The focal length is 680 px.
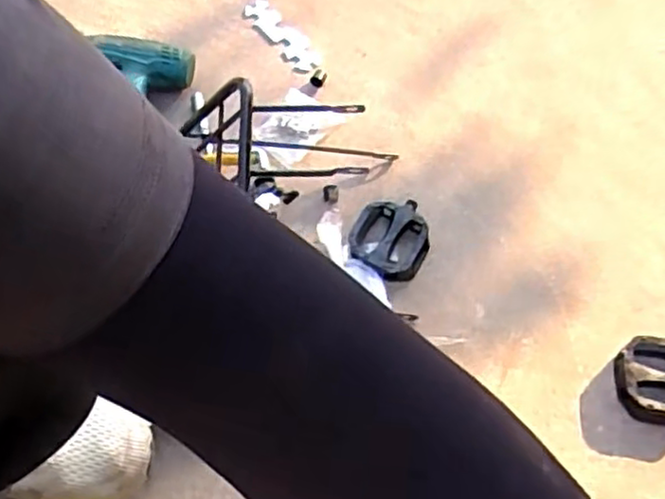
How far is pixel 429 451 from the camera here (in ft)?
0.691

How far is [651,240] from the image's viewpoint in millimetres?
735

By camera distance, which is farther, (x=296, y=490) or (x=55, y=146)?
(x=296, y=490)

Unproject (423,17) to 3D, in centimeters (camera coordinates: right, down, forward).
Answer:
(10.7, -28.8, 84.6)

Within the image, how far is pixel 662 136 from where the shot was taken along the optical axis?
78.9 centimetres

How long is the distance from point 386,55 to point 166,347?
690mm

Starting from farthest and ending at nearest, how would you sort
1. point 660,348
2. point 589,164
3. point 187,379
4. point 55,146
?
1. point 589,164
2. point 660,348
3. point 187,379
4. point 55,146

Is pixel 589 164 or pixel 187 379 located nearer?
pixel 187 379

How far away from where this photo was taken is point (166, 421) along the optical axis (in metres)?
0.212

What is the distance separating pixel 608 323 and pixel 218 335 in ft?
1.862

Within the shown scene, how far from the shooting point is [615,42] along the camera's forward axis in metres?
0.859

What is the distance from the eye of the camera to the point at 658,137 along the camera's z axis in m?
0.788

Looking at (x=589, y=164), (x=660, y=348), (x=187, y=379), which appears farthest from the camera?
(x=589, y=164)

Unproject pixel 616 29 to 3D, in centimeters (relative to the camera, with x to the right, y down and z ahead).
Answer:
(34.1, -27.3, 87.2)

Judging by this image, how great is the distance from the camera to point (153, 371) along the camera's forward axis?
204 millimetres

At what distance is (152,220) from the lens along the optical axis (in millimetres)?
172

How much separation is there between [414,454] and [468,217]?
550 mm

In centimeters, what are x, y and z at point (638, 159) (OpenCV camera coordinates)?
(32.2, -10.0, 77.4)

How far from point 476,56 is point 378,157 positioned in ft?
0.629

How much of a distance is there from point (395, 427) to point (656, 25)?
83.6 cm

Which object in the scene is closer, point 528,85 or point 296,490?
point 296,490

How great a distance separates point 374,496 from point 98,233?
0.388 feet

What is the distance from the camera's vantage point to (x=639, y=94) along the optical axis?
2.686 ft
